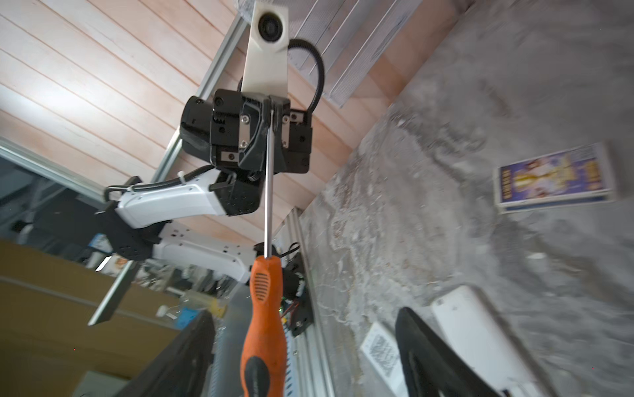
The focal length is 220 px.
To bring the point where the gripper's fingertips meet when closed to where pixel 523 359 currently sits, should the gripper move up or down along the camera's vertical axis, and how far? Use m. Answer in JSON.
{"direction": "down", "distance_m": 0.100}

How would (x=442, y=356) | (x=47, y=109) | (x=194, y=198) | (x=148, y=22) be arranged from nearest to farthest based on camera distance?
(x=442, y=356)
(x=194, y=198)
(x=148, y=22)
(x=47, y=109)

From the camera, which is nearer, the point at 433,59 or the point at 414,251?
the point at 414,251

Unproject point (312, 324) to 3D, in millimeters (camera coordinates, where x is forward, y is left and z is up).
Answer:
(472, -23, -256)

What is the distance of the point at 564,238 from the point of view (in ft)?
0.766

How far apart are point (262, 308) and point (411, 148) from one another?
46.0 centimetres

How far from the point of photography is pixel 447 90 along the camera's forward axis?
1.565 feet

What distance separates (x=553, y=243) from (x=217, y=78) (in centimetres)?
68.7

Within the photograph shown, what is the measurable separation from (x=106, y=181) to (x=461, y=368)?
90.6cm

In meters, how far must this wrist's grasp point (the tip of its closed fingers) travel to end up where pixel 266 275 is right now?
0.050

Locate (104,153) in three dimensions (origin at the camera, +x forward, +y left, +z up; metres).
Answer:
(0.652, 0.582, 0.116)

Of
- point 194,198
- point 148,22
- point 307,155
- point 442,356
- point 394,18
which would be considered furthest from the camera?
point 148,22

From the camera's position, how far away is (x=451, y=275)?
0.991 feet

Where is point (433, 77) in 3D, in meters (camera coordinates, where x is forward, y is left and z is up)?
(0.537, -0.319, 0.269)

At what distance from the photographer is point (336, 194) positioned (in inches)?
25.16

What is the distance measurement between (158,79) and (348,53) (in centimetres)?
50.3

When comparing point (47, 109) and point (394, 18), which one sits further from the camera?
point (47, 109)

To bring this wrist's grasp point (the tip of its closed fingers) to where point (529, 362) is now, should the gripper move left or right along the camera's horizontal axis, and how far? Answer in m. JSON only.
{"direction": "right", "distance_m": 0.221}

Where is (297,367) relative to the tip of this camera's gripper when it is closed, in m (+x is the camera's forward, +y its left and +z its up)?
(0.352, 0.007, -0.273)

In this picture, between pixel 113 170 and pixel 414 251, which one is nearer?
pixel 414 251

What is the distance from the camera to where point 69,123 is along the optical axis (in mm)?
608

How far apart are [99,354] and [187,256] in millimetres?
2446

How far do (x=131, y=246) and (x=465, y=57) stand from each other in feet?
2.489

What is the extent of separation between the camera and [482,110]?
38.4 cm

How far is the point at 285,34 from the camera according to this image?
0.206m

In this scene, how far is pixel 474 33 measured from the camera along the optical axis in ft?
1.619

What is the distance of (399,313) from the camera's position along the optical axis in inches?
3.63
